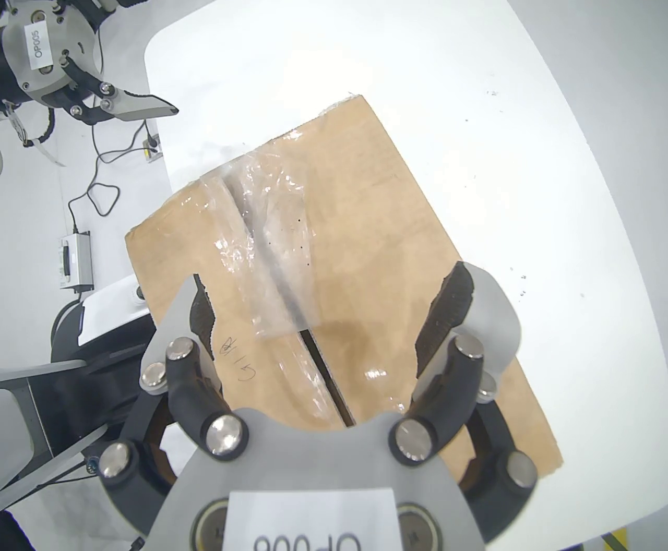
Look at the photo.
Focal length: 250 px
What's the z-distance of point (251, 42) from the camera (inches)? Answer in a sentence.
The camera is 15.3 inches from point (251, 42).
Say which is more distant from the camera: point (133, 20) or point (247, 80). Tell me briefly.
point (133, 20)
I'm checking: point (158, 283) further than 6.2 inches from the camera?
Yes.
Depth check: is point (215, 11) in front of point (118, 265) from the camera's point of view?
Yes.
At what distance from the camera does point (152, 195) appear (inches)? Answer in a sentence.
It's 43.0 inches away.
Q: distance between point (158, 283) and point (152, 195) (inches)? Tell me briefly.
approx 44.6 inches
